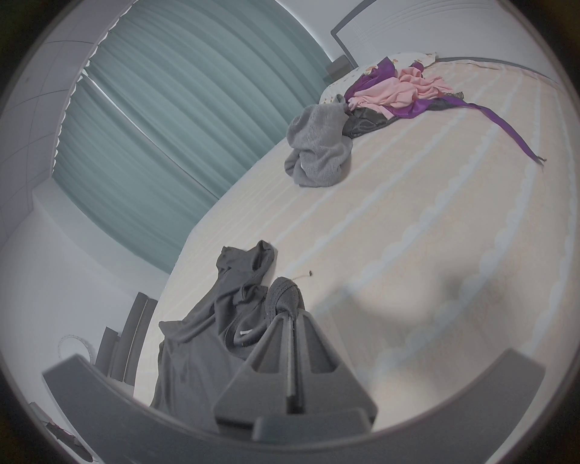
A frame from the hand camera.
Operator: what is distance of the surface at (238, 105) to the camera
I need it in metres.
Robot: 1.072 metres
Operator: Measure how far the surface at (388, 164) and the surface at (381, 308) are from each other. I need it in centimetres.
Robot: 21.3 centimetres
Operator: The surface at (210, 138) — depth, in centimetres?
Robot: 119.0 centimetres
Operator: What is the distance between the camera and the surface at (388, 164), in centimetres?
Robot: 21.2 centimetres
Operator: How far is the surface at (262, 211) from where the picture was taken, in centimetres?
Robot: 41.3 centimetres
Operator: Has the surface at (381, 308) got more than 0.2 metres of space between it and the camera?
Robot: no
